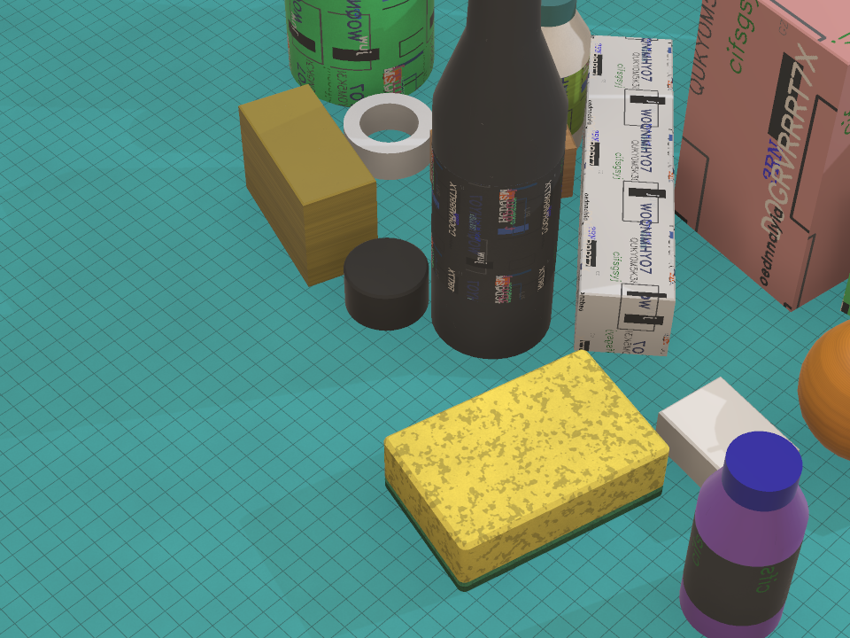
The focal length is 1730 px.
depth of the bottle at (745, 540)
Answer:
The distance from the camera to the bottle at (745, 540) is 0.683 m.
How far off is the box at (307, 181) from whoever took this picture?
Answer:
The range from the camera to the box at (307, 181) is 0.844 m.
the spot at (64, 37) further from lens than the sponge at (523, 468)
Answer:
yes
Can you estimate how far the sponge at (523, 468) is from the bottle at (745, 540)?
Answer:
distance from the bottle at (745, 540) to the sponge at (523, 468) is roughly 0.113 m
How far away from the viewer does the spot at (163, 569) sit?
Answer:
The camera is separated from the spot at (163, 569) by 0.760 m.
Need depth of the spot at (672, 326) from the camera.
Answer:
The depth of the spot at (672, 326) is 0.858 m.
